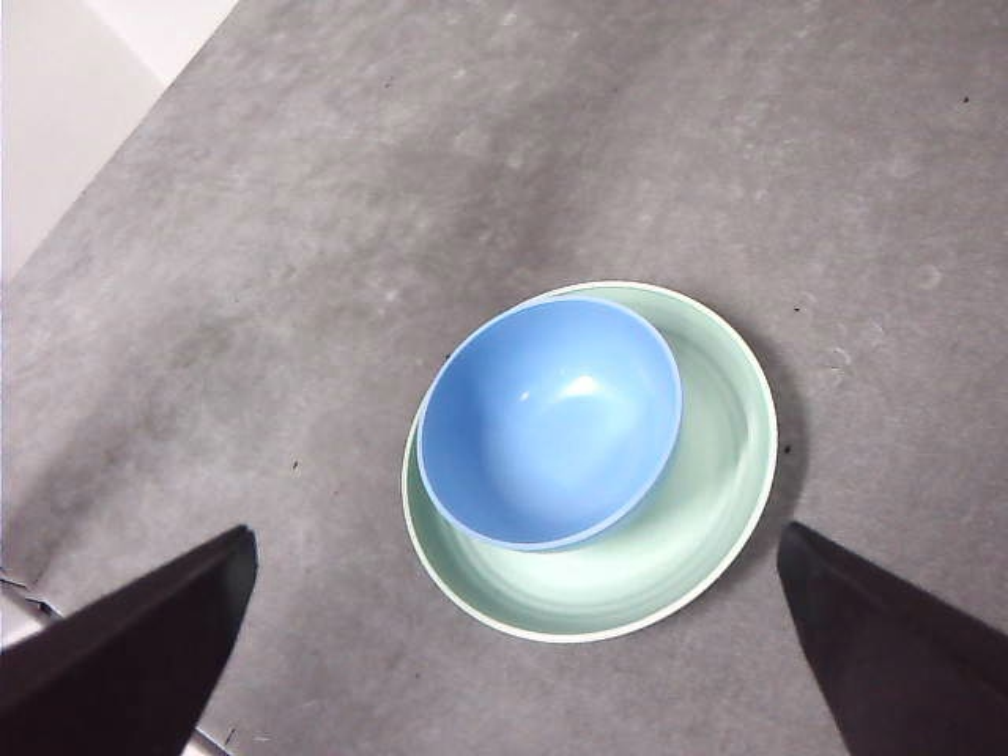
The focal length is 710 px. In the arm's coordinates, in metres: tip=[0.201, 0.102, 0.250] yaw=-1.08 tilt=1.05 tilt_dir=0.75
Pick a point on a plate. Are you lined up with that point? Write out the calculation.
Plate: at (725, 457)
Where the gripper would land if it went straight down: (743, 747)
Gap right in the picture ≈ 0.015 m, ignoring height (the point only appears left of the landing spot because of the viewpoint)
Gap up in the picture ≈ 0.128 m
Picture right, in the arm's axes = (cos(yaw), sin(yaw)) = (cos(-1.08), sin(-1.08)) = (0.471, -0.882)
Picture up, in the arm's axes = (-sin(yaw), cos(yaw)) = (0.882, 0.471)
Move = gap right * picture right + gap up * picture up = 0.015 * (0.471, -0.882) + 0.128 * (0.882, 0.471) = (0.120, 0.047) m
Goal = tip + move = (0.201, 0.102) + (0.120, 0.047) = (0.321, 0.149) m
Length of the move = sqrt(0.120^2 + 0.047^2) = 0.129 m
Lined up (within 0.02 m)? 0.129 >= 0.02, so no
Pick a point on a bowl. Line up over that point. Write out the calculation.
Bowl: at (550, 419)
Where the gripper would land if it went straight down: (743, 747)
Gap right in the picture ≈ -0.075 m
Gap up in the picture ≈ 0.168 m
Picture right, in the arm's axes = (cos(yaw), sin(yaw)) = (cos(-1.08), sin(-1.08)) = (0.471, -0.882)
Picture up, in the arm's axes = (-sin(yaw), cos(yaw)) = (0.882, 0.471)
Move = gap right * picture right + gap up * picture up = -0.075 * (0.471, -0.882) + 0.168 * (0.882, 0.471) = (0.113, 0.145) m
Goal = tip + move = (0.201, 0.102) + (0.113, 0.145) = (0.314, 0.247) m
Length of the move = sqrt(0.113^2 + 0.145^2) = 0.184 m
Lined up before the move (within 0.02 m)? 0.184 >= 0.02, so no
